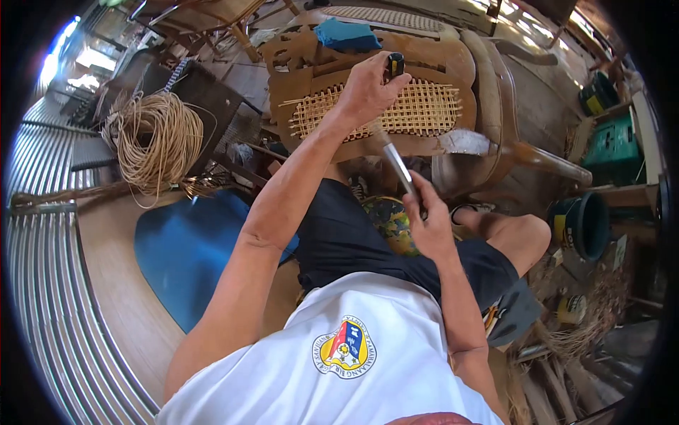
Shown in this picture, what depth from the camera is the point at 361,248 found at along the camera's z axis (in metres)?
0.483

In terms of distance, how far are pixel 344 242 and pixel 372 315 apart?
23.1 centimetres

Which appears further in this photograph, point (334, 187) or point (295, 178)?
point (334, 187)

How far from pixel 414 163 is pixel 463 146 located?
0.476 m

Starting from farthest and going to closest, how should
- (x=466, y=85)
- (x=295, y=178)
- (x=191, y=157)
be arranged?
(x=191, y=157) > (x=466, y=85) > (x=295, y=178)

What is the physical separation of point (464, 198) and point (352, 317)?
2.363 ft

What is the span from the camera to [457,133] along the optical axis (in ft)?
1.290

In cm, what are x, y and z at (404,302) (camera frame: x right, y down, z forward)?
(10.2, 12.6, 32.0)

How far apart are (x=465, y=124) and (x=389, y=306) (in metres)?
0.399

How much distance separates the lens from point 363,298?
11.78 inches

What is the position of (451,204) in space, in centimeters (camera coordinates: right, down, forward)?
(43.3, -7.2, 76.9)

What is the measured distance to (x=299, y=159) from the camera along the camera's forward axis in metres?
0.287

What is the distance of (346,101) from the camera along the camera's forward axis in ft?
0.881

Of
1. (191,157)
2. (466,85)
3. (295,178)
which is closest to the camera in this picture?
(295,178)

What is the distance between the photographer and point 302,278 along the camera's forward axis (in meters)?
0.534

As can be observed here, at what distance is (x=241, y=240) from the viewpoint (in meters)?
0.288

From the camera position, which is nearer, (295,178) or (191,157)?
(295,178)

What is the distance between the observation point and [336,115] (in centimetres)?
27.7

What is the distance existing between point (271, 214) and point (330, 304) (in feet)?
0.534

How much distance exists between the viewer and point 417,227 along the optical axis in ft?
1.041

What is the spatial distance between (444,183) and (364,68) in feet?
1.684

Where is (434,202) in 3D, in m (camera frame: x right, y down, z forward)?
(0.144, -0.032, 0.309)
